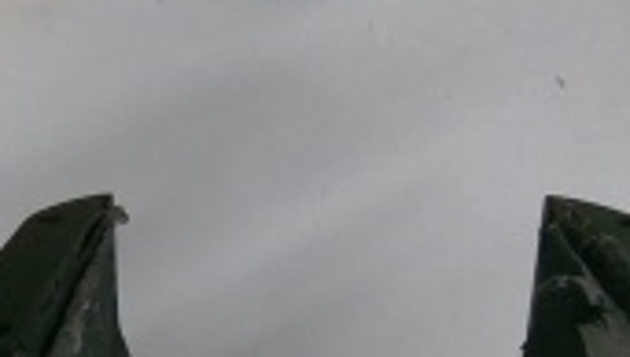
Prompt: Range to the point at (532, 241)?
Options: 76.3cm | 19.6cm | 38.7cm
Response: 19.6cm

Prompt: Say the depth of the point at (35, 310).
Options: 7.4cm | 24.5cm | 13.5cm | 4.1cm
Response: 7.4cm

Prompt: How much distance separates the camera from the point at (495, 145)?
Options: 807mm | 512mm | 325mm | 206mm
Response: 206mm

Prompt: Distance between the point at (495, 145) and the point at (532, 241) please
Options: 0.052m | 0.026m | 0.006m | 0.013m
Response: 0.026m

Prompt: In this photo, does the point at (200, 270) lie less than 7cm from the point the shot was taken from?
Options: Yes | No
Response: No

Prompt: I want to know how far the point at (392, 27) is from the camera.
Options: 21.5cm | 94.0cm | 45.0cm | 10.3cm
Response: 21.5cm

